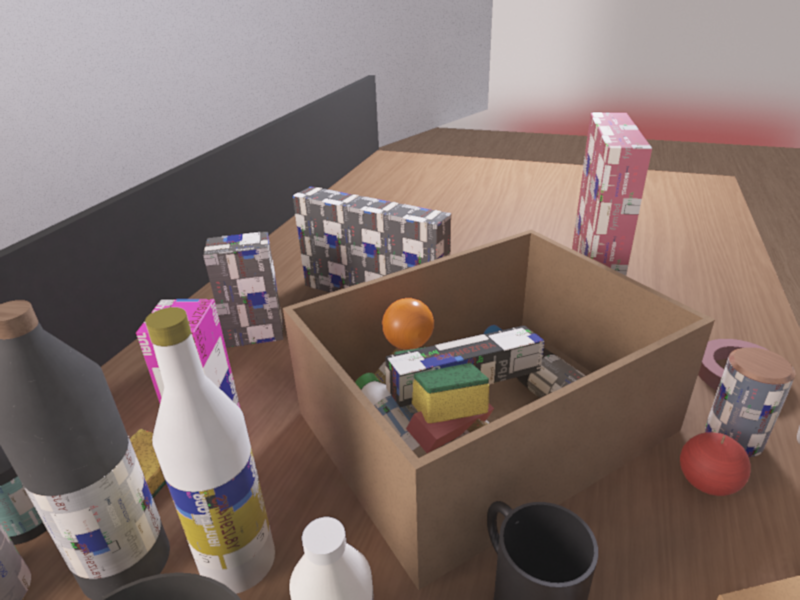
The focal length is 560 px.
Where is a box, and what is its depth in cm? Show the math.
Position in the image: (244, 288)
Edge pixels: (234, 235), (252, 343)
Size in pixels = √((252 - 234)² + (343 - 235)²) = 109 px
Actual size ≈ 17.6 cm
Distance = focal length · actual size / size in pixels = 560 · 17.6 / 109 = 90.4 cm
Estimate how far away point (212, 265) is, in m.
0.832
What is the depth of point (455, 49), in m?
4.902
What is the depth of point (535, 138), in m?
4.646
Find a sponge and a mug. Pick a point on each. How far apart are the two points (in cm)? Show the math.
Sponge: at (450, 392), depth ≈ 56.3 cm
Mug: at (541, 552), depth ≈ 53.9 cm
Difference across the image ≈ 17.2 cm
Depth difference = 56.3 - 53.9 = 2.4 cm
Total distance = √(difference across the image² + depth difference²) = √(17.2² + 2.4²) = 17.4 cm
